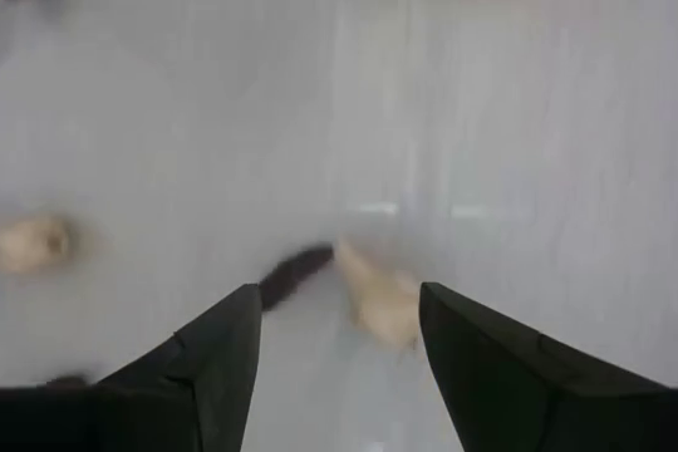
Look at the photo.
**Question:** My fingers vs the pale beige knobbly bulb located at x=30, y=242: how far apart, left to right? Answer in cm. Number only. Positive means right.
**Answer:** -17.5

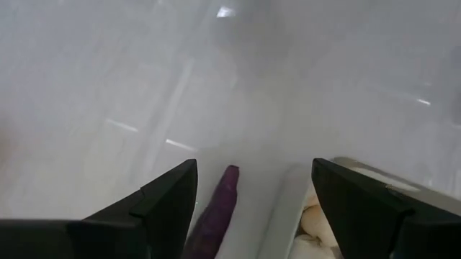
**Question:** My fingers vs the long dark purple eggplant located at x=204, y=242: how far apart, left to right? Answer in cm. Number only. Positive means right.
**Answer:** -3.6

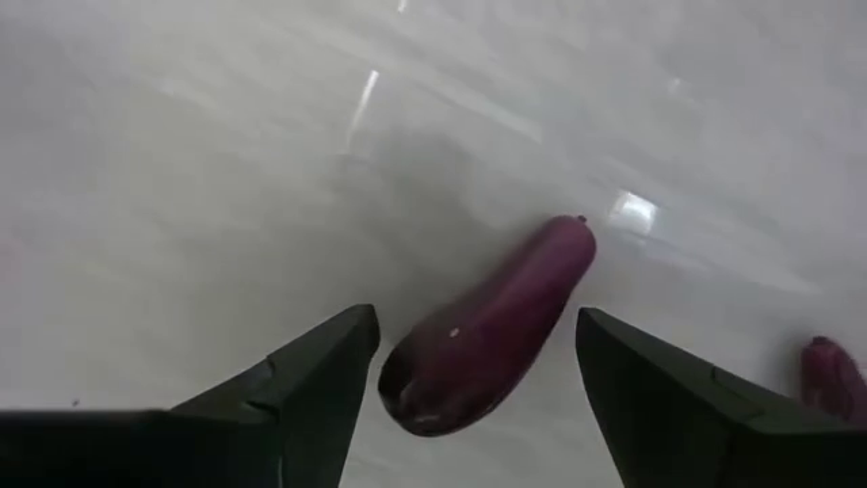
**Question:** My fingers vs the small purple eggplant located at x=458, y=363: how far apart, left to right? Answer in cm. Number only. Positive means right.
**Answer:** -0.5

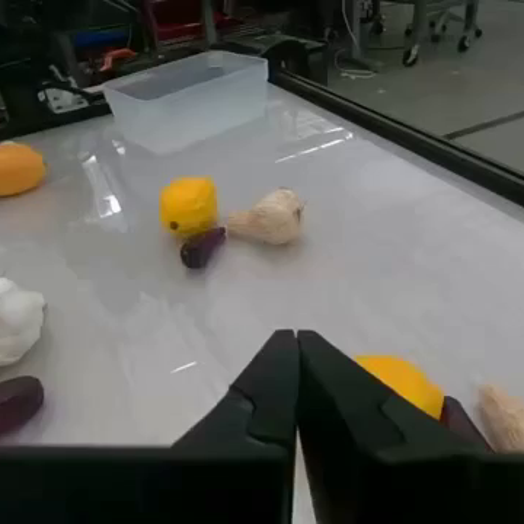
**Question:** My fingers vs the partly hidden eggplant located at x=5, y=405: how far apart, left to right? Answer in cm. Number only. Count right as positive.
**Answer:** -14.7

